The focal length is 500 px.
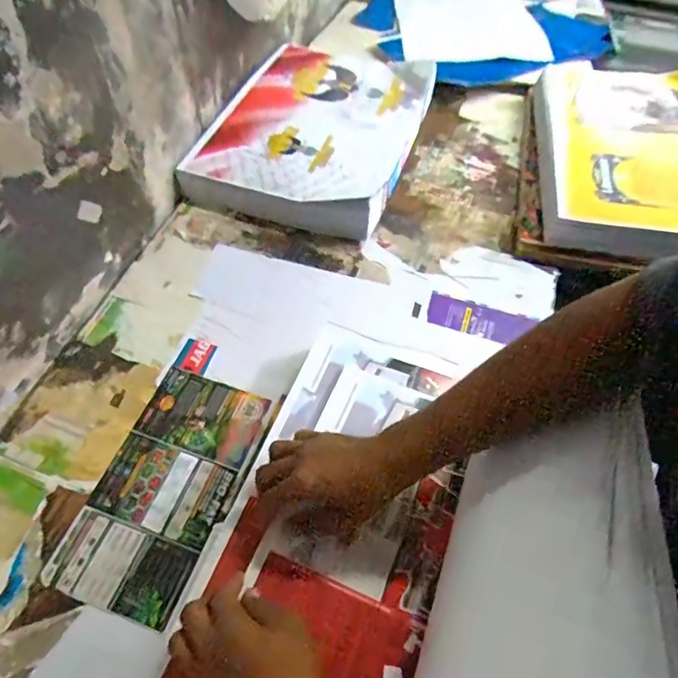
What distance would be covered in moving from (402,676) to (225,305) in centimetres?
49.3

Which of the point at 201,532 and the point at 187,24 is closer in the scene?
the point at 201,532

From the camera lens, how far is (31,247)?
0.57 metres

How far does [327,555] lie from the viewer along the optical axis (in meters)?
0.47

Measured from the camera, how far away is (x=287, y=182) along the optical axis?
78.8 centimetres

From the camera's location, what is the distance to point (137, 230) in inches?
29.29

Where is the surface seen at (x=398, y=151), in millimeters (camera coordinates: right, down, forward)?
(106, -334, 885)

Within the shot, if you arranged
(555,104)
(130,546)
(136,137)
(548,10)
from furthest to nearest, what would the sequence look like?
(548,10), (555,104), (136,137), (130,546)

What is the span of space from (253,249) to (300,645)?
0.55 metres

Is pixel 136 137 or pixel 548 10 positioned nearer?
pixel 136 137

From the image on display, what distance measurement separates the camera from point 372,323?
2.312 ft

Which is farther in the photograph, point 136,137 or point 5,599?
point 136,137

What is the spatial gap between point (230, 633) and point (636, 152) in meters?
0.97

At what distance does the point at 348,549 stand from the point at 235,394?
25.4 cm

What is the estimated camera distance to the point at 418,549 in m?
0.47

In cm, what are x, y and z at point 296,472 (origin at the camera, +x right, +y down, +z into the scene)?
(-4.1, 12.8, 47.9)

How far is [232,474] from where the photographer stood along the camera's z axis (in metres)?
0.58

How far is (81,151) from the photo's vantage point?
0.61 m

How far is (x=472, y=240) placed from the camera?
802mm

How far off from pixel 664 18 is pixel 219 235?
167.3 cm

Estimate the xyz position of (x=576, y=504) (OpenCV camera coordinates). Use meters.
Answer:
(0.188, 0.131, 0.394)

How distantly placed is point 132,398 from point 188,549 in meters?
0.20

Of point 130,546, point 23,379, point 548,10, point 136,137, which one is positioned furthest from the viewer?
point 548,10
